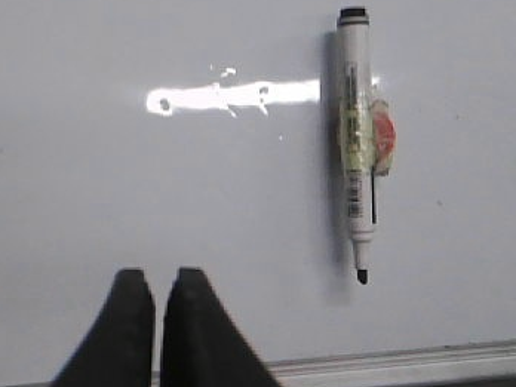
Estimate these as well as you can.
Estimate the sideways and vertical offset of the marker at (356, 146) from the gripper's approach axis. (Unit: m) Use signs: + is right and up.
[0.098, -0.067]

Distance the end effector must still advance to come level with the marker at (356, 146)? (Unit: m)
0.228

